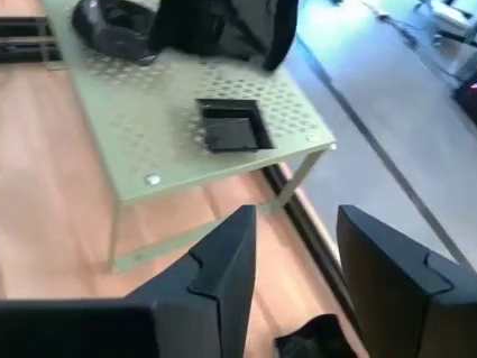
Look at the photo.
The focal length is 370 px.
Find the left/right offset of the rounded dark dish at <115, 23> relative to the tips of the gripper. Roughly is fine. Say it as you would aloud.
Left six inches
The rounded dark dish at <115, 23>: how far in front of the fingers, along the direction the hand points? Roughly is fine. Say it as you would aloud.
Eleven inches
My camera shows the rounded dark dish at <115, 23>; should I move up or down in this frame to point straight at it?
Up
